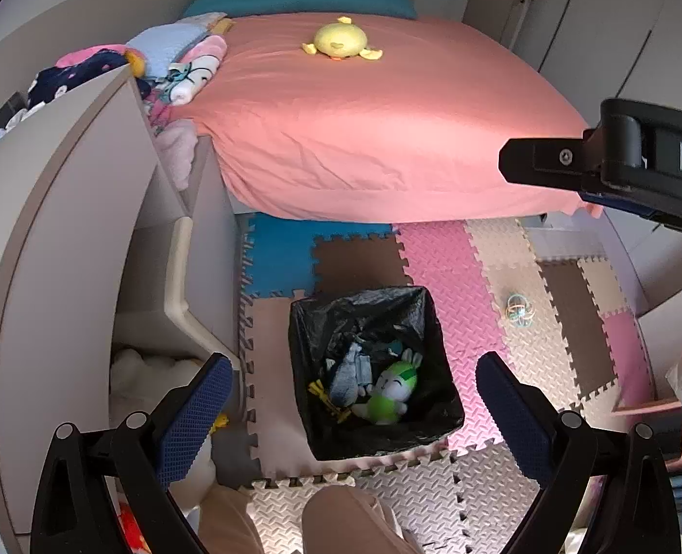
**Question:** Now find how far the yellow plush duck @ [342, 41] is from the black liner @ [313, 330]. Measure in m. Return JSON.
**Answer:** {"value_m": 0.911}

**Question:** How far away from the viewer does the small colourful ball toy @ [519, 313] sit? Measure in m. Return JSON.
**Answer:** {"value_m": 0.883}

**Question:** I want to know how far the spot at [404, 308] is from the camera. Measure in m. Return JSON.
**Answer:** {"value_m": 0.723}

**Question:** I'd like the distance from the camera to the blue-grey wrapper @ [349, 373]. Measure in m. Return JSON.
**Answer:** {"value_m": 0.764}

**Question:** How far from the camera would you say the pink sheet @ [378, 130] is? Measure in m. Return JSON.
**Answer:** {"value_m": 0.721}

